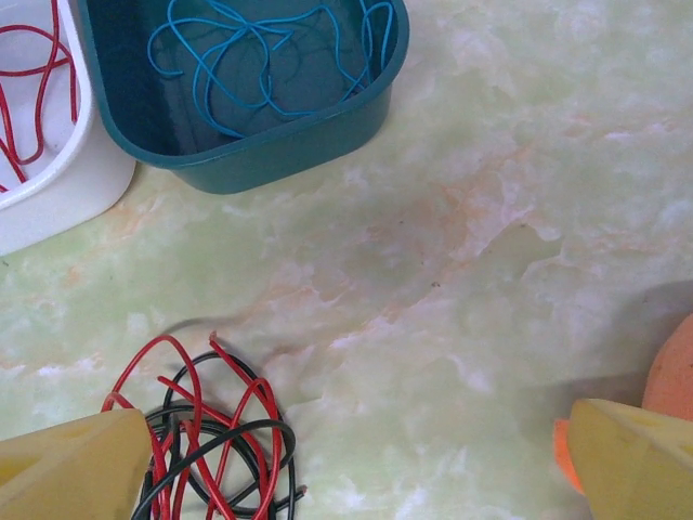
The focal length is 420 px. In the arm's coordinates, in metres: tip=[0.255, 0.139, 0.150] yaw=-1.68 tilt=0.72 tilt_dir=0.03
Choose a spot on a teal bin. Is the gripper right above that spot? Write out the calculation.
Teal bin: at (282, 146)
Where the gripper would land: (387, 400)
Gap right in the picture ≈ -0.046 m
Gap up in the picture ≈ 0.126 m
Picture right, in the arm's axes = (cos(yaw), sin(yaw)) = (cos(-1.68), sin(-1.68)) = (-0.109, -0.994)
Picture up, in the arm's axes = (-sin(yaw), cos(yaw)) = (0.994, -0.109)
Move = gap right × picture right + gap up × picture up = -0.046 × (-0.109, -0.994) + 0.126 × (0.994, -0.109) = (0.130, 0.032) m
Target = tip + move = (0.255, 0.139) + (0.130, 0.032) = (0.385, 0.171) m
Length of the move = √(0.130² + 0.032²) = 0.134 m
Lined up (within 0.02 m)? 0.134 ≥ 0.02, so no
